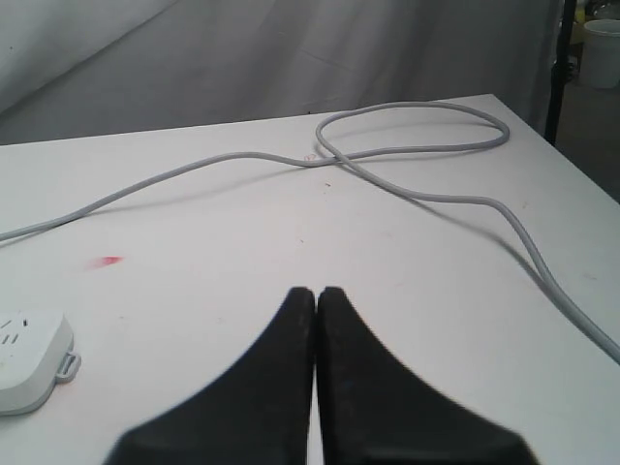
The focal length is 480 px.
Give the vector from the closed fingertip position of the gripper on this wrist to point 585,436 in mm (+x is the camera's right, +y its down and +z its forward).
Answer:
(151, 90, 145)

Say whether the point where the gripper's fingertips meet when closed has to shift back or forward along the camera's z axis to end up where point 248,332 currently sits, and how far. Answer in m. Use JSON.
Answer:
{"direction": "forward", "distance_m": 0.225}

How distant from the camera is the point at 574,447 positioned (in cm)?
26.0

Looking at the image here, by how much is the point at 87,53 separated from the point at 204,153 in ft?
1.453

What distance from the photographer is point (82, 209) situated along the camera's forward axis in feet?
1.624

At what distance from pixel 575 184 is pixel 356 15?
57.9 centimetres

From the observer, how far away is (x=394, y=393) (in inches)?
2.73

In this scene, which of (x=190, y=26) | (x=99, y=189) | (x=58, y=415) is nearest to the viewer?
(x=58, y=415)

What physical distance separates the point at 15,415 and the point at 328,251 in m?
0.249

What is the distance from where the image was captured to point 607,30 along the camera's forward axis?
7.114 ft

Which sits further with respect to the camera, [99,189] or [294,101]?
[294,101]

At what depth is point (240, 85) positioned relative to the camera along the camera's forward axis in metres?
0.948

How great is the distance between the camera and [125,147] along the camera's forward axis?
2.027ft

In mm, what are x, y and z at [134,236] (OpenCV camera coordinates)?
(-165, 24, 455)

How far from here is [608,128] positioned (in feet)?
6.394

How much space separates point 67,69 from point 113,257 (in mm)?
599

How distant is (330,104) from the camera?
98.6 cm

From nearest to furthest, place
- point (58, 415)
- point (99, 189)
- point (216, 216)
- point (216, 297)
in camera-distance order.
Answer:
1. point (58, 415)
2. point (216, 297)
3. point (216, 216)
4. point (99, 189)

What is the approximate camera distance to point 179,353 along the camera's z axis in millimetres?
335

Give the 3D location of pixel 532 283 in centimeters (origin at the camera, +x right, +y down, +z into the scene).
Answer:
(16.9, 5.5, 36.4)

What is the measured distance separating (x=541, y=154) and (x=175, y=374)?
1.420ft

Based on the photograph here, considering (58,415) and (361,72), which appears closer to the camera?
(58,415)

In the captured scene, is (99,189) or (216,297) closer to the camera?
(216,297)

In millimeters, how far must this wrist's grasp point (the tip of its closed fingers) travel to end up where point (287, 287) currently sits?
263

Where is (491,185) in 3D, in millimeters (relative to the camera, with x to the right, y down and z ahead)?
(183, -26, 480)

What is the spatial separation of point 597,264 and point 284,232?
25.7 centimetres

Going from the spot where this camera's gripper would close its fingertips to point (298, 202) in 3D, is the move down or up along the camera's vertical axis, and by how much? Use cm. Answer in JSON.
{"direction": "up", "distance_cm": 4.2}
